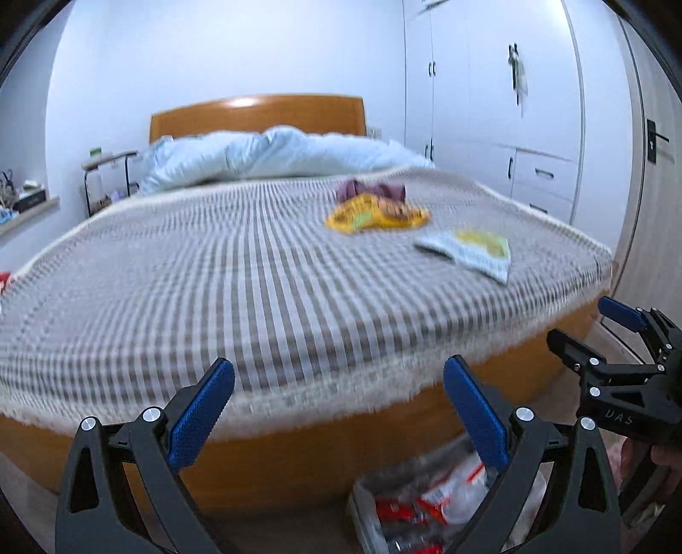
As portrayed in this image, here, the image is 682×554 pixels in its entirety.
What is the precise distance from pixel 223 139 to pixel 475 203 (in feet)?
3.566

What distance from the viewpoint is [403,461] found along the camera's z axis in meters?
0.303

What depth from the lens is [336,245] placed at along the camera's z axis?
29.8cm

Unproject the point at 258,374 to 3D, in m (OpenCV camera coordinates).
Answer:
(-0.052, 0.057, 0.160)

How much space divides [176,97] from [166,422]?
2328mm

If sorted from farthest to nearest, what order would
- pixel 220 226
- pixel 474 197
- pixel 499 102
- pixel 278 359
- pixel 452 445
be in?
pixel 499 102 → pixel 474 197 → pixel 220 226 → pixel 452 445 → pixel 278 359

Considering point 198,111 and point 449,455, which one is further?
point 198,111

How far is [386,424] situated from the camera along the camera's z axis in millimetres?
215

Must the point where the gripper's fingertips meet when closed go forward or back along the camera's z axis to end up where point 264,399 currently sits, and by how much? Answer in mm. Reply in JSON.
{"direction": "forward", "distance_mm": 26}

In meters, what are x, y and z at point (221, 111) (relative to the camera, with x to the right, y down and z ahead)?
(-0.879, -1.323, 1.521)

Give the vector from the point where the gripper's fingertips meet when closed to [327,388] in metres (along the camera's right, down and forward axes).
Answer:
(-0.007, 0.035, 0.039)

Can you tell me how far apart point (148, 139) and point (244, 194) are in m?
1.700

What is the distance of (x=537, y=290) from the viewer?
250 millimetres

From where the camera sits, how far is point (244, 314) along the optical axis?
0.187 metres

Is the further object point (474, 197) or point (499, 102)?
point (499, 102)

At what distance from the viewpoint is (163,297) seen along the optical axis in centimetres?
19.5

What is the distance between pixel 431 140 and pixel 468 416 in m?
2.201

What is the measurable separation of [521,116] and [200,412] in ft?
5.498

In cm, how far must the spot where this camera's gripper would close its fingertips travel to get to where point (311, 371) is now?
4.8

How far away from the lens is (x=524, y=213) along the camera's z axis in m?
0.566

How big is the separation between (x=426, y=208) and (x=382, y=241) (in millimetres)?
273

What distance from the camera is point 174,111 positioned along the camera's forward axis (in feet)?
4.525

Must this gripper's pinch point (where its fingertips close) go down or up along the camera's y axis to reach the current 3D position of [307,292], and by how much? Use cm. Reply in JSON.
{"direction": "up", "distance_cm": 3.0}

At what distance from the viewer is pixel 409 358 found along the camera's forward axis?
18.7cm

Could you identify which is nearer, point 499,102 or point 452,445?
point 452,445

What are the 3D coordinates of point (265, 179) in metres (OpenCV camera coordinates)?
(-0.305, -0.449, 1.009)

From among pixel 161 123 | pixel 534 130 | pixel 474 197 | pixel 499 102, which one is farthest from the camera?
pixel 161 123
